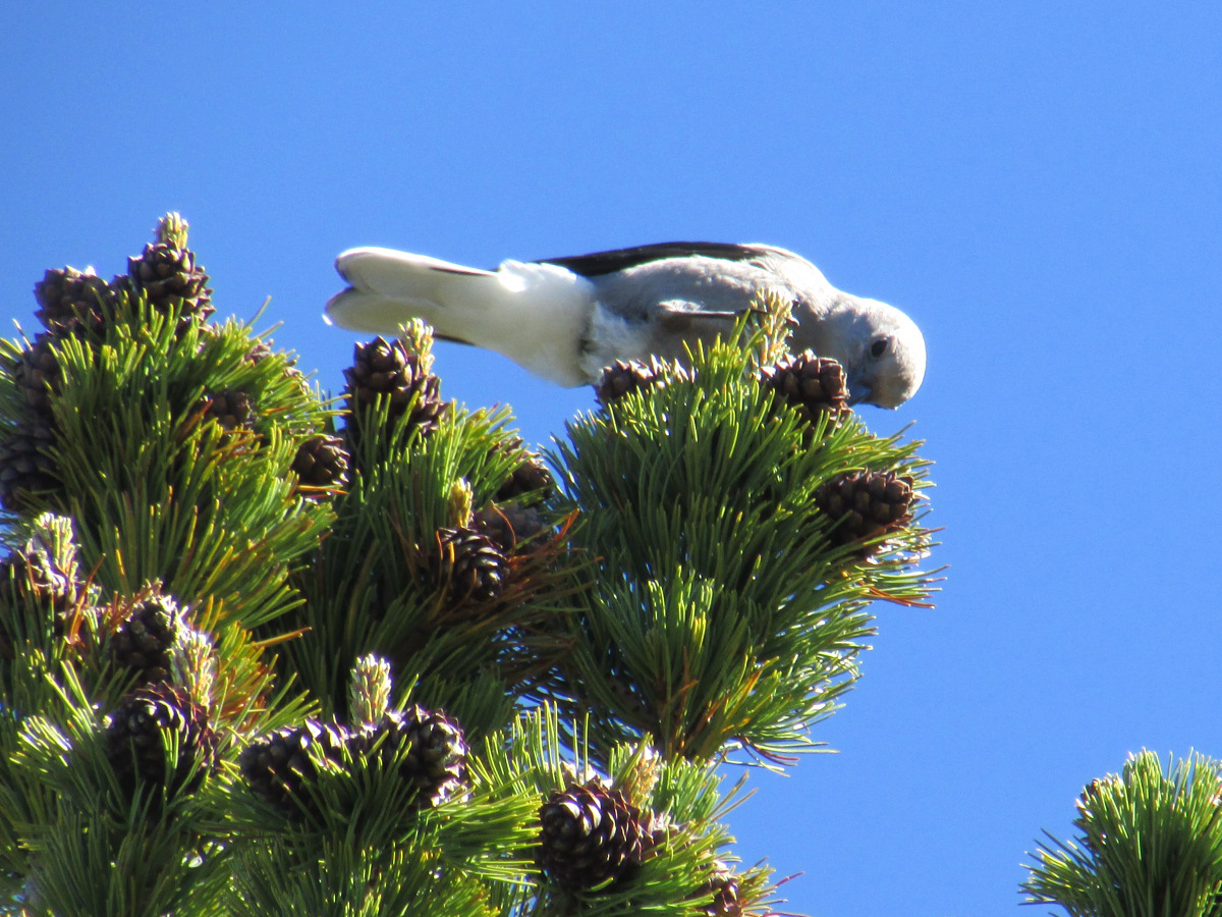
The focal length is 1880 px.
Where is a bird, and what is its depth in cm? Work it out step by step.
Pixel: (627, 311)
Edge pixels: (334, 295), (921, 335)
Span in the image = √((921 - 334)² + (335 - 295)²) = 588 px
Actual span ≈ 25.0 cm
Distance from the camera = focal length · actual span / span in the image = 1880 · 25.0 / 588 = 79.9 cm
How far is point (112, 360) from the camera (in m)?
0.434
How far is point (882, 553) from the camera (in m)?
0.455
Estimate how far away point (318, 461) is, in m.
0.444
